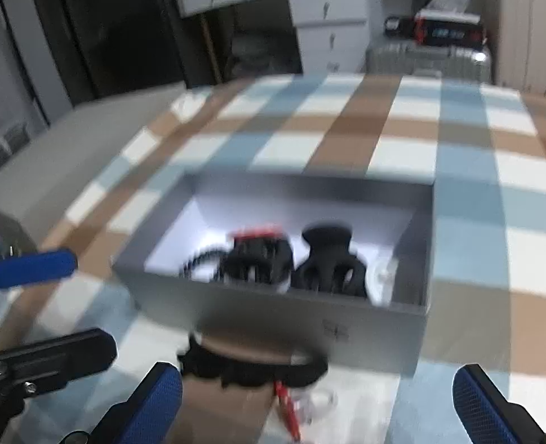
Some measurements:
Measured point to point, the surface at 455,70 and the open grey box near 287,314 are 122.8 cm apart.
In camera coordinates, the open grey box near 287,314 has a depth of 16.0 cm.
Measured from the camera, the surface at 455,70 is 103.3 cm away.
